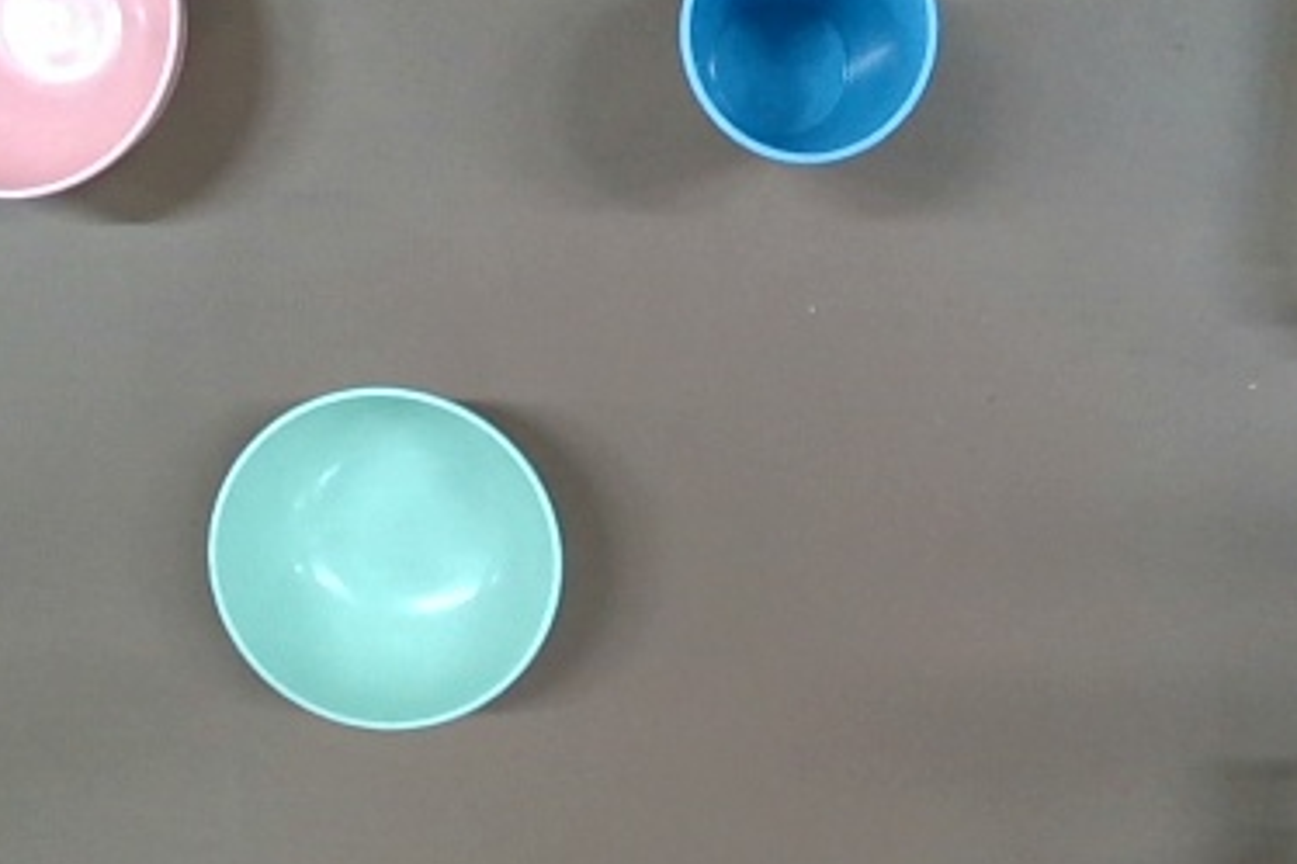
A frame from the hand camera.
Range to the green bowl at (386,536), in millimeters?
Its depth is about 564 mm.

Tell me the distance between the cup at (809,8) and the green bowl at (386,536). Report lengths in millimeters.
About 273 mm apart.

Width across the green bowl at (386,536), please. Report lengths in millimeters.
It's about 134 mm across.

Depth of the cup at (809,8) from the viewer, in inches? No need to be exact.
It's roughly 20 in from the lens.

